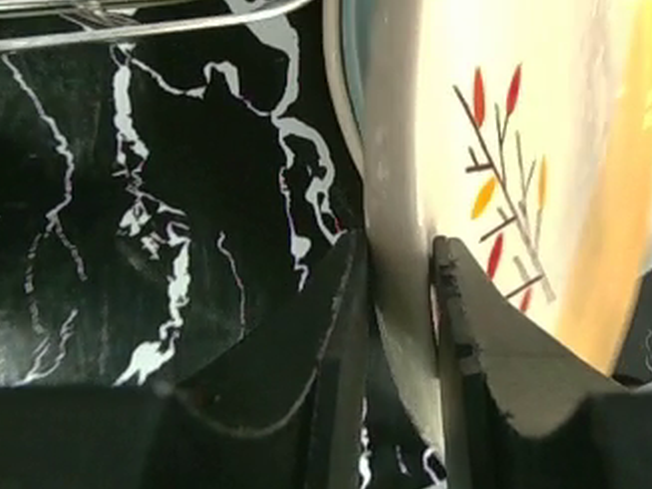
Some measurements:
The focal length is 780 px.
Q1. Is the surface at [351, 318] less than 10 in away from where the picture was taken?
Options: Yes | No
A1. Yes

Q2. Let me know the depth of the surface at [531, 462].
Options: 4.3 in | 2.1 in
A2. 2.1 in

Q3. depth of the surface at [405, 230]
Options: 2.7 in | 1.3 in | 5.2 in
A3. 5.2 in

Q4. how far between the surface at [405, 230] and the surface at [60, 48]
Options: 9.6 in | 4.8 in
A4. 4.8 in

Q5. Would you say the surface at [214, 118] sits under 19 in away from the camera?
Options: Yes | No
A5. Yes

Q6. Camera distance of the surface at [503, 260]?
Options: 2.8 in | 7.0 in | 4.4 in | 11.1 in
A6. 7.0 in

